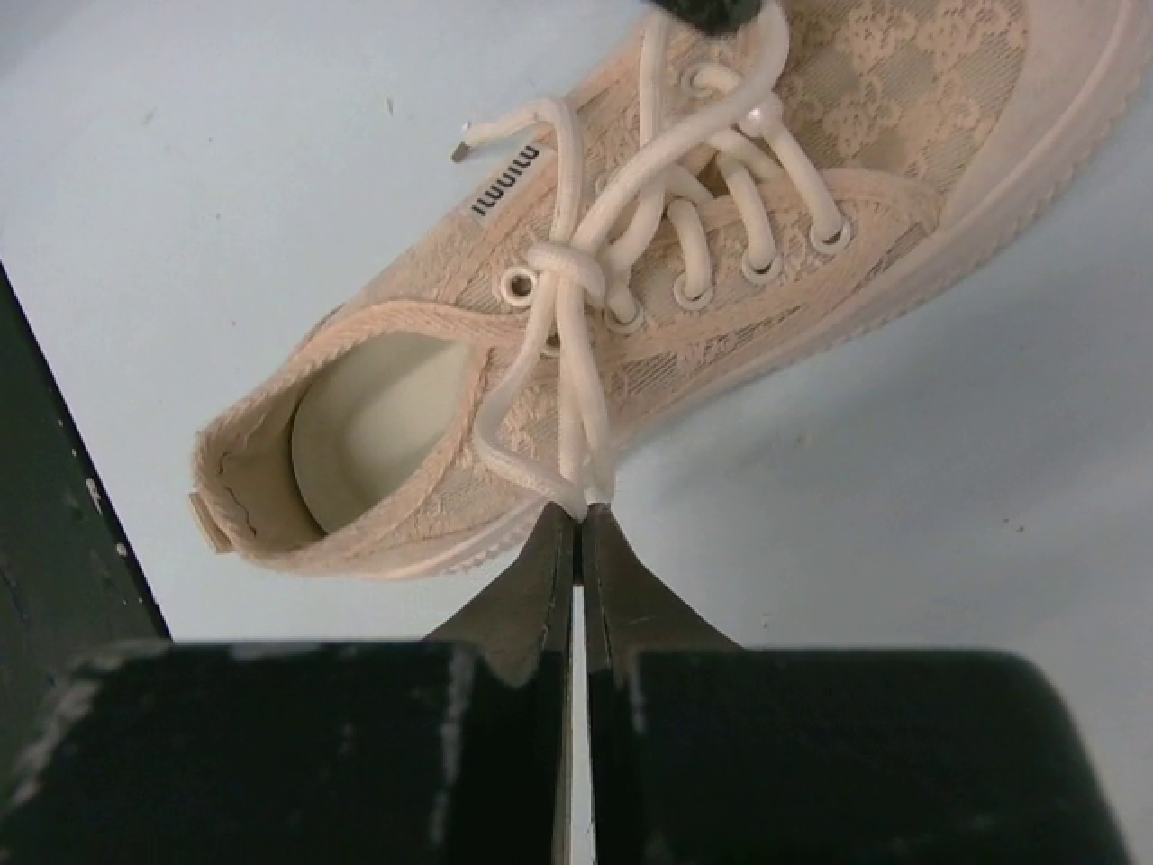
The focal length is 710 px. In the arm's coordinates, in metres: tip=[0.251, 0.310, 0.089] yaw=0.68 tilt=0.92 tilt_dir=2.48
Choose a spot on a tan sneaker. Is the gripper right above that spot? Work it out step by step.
Tan sneaker: at (717, 217)
Spot straight below the gripper: (648, 489)
Gap right in the image ≈ 0.029 m
Gap up in the image ≈ 0.064 m
Image right, in the arm's axes = (cos(yaw), sin(yaw)) = (cos(0.68), sin(0.68)) = (0.778, 0.629)
Image up, in the arm's axes = (-sin(yaw), cos(yaw)) = (-0.629, 0.778)
Move = gap right × image right + gap up × image up = 0.029 × (0.778, 0.629) + 0.064 × (-0.629, 0.778) = (-0.018, 0.068) m
Target = tip + move = (0.251, 0.310) + (-0.018, 0.068) = (0.233, 0.378) m
Length of the move = √((-0.018)² + 0.068²) = 0.070 m
Lined up (within 0.02 m)? 0.070 ≥ 0.02, so no
